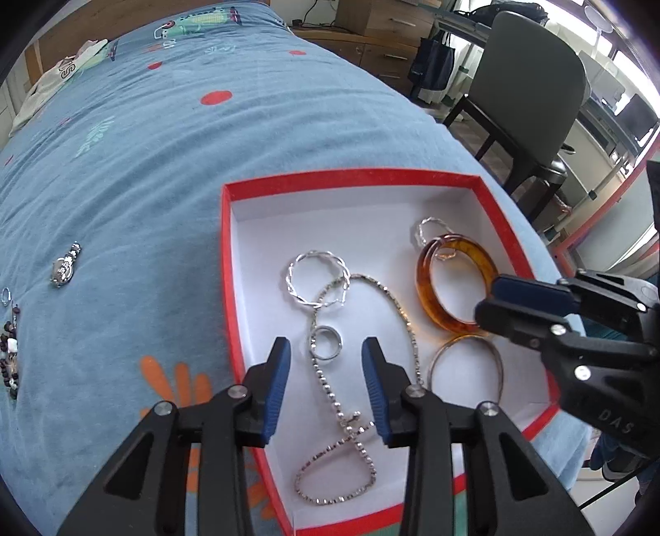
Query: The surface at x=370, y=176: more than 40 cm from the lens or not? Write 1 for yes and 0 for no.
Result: 0
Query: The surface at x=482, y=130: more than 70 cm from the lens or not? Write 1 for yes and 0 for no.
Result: 1
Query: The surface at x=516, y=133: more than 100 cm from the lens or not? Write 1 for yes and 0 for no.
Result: 0
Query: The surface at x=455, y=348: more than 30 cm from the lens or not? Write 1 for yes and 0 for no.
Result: 0
